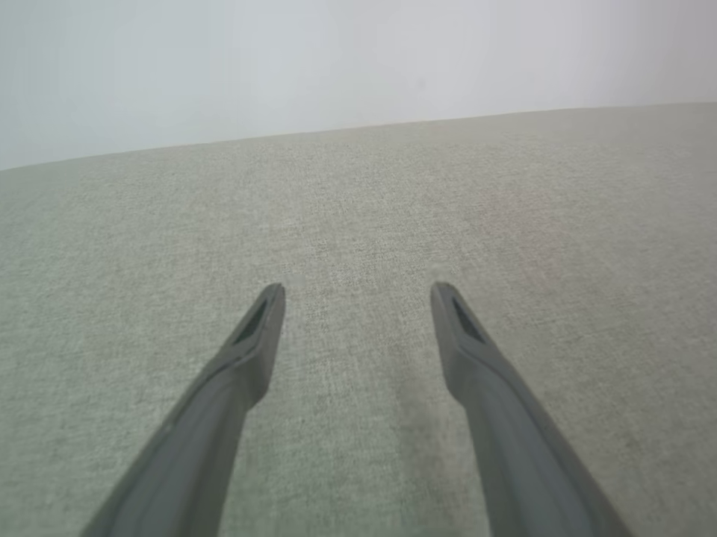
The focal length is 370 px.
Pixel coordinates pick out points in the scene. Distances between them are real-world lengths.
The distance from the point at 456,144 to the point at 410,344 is 8.3 in.
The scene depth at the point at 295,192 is 9.5 in.
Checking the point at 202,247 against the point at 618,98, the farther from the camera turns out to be the point at 618,98.
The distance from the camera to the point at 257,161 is 11.3 in.
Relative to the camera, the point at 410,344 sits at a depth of 5.9 in.
